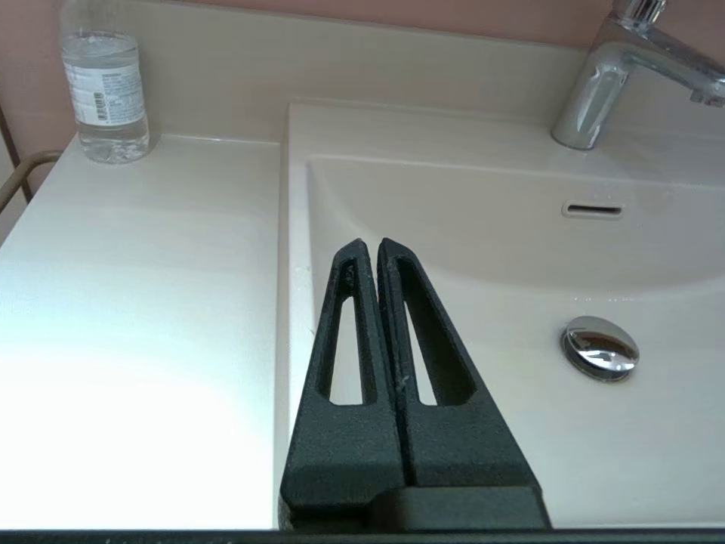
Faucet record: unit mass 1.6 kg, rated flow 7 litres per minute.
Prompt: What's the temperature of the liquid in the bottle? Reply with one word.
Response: Unknown

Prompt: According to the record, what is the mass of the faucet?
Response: 1.6 kg

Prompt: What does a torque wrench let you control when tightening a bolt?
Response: The amount of torque applied

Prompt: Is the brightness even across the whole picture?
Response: No, the lower left is overexposed.

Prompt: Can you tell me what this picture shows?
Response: A black two-fingered gripper points toward a white washbasin with a chrome faucet, beside a pale counter with a clear plastic bottle on it.

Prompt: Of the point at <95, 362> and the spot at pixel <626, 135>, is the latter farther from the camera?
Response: yes

